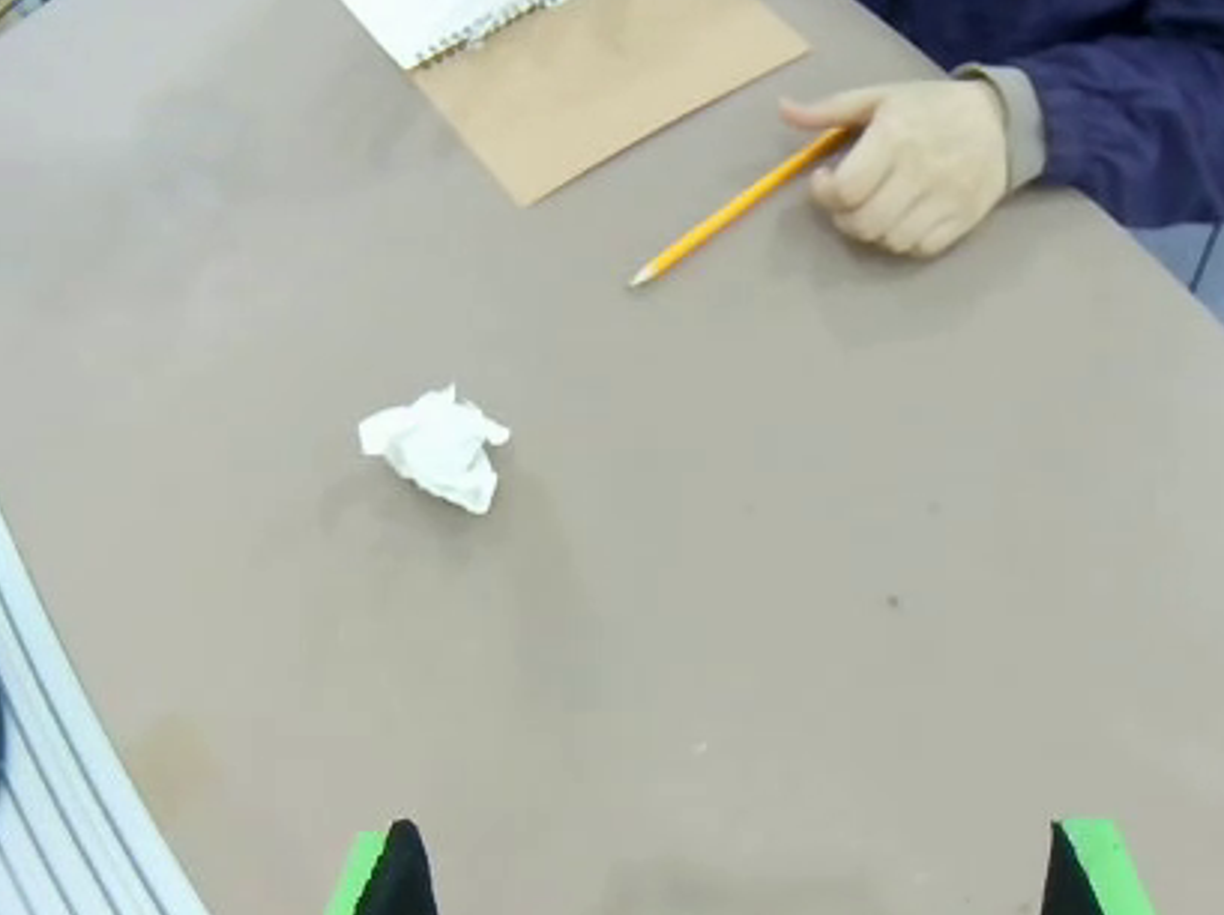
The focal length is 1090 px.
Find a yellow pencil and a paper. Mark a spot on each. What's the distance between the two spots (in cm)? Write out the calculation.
Yellow pencil: at (677, 252), depth ~ 55.8 cm
Paper: at (438, 438), depth ~ 48.9 cm
Gap in the image plane ~ 14.9 cm
Depth gap = 55.8 - 48.9 = 6.9 cm
Total distance = sqrt(gap in the image plane**2 + depth gap**2) = sqrt(14.9**2 + 6.9**2) = 16.4 cm
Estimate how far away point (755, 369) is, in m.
0.542
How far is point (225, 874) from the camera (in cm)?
44.8
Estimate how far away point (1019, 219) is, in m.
0.582
